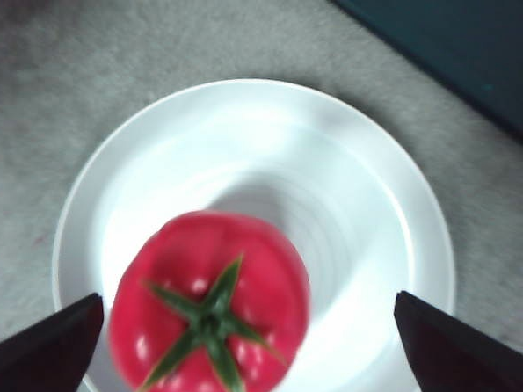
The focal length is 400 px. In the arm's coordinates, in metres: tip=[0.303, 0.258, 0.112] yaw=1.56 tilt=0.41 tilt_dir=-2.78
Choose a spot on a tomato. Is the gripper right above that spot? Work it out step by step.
Tomato: pixel (209, 321)
Where the gripper would land: (255, 299)
Gap right in the picture ≈ -0.014 m
Gap up in the picture ≈ -0.005 m
Picture right, in the arm's axes = (cos(yaw), sin(yaw)) = (cos(1.56), sin(1.56)) = (0.011, 1.000)
Picture up, in the arm's axes = (-sin(yaw), cos(yaw)) = (-1.000, 0.011)
Move = gap right × picture right + gap up × picture up = -0.014 × (0.011, 1.000) + (-0.005) × (-1.000, 0.011) = (0.005, -0.014) m
Goal = tip + move = (0.303, 0.258) + (0.005, -0.014) = (0.308, 0.244) m
Distance to move = √(0.005² + (-0.014)²) = 0.015 m
Lined up (within 0.02 m)? 0.015 < 0.02, so yes
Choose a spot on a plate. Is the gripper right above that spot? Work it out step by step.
Plate: pixel (275, 151)
Where the gripper would land: (255, 299)
Gap right in the picture ≈ 0.000 m
Gap up in the picture ≈ 0.059 m
Picture right, in the arm's axes = (cos(yaw), sin(yaw)) = (cos(1.56), sin(1.56)) = (0.011, 1.000)
Picture up, in the arm's axes = (-sin(yaw), cos(yaw)) = (-1.000, 0.011)
Move = gap right × picture right + gap up × picture up = 0.000 × (0.011, 1.000) + 0.059 × (-1.000, 0.011) = (-0.059, 0.001) m
Goal = tip + move = (0.303, 0.258) + (-0.059, 0.001) = (0.244, 0.259) m
Distance to move = √((-0.059)² + 0.001²) = 0.059 m
Lined up (within 0.02 m)? 0.059 ≥ 0.02, so no
